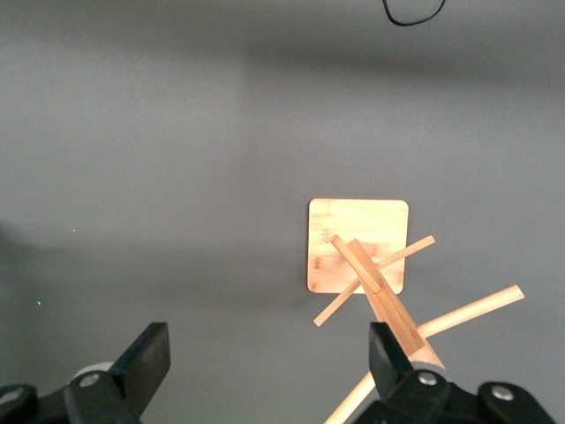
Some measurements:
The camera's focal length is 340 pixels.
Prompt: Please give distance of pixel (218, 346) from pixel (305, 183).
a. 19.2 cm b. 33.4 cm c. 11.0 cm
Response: b.

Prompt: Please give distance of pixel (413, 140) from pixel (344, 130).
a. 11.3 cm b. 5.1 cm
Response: a.

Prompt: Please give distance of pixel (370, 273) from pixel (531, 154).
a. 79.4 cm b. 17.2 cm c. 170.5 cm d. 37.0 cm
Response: d.

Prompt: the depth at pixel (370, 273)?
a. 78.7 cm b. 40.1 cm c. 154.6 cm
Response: b.

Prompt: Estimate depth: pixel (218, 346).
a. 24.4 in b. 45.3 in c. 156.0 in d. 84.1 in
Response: a.

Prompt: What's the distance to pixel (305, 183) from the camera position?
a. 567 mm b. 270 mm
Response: a.

